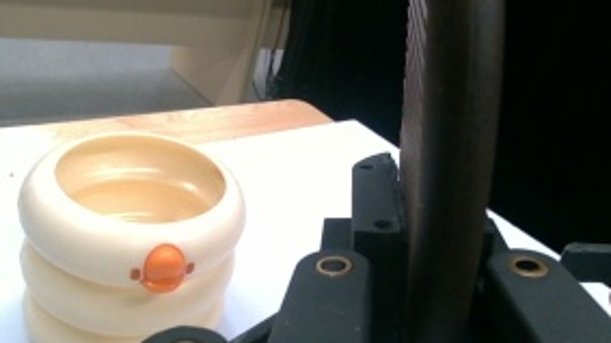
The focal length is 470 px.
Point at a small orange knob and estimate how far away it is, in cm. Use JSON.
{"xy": [165, 262], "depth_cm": 19.8}
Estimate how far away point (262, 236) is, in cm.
37.7
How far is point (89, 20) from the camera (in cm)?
140.4
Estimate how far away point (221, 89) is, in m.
1.969
